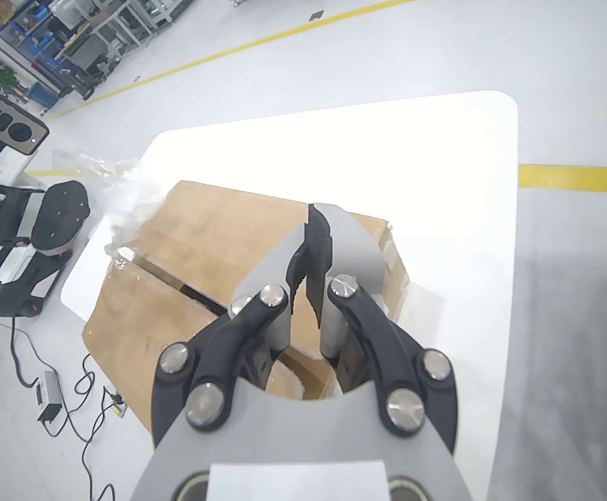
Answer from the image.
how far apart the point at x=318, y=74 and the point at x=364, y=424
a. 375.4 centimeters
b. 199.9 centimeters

b.

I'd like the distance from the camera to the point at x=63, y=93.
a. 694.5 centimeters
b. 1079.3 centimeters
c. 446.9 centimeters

c.

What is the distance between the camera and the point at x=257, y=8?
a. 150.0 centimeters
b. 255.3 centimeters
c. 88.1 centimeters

b.

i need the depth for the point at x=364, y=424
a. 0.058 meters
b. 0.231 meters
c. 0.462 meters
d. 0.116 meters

a.

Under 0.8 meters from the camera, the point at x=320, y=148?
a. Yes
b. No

a.

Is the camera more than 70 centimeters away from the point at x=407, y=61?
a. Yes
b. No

a.

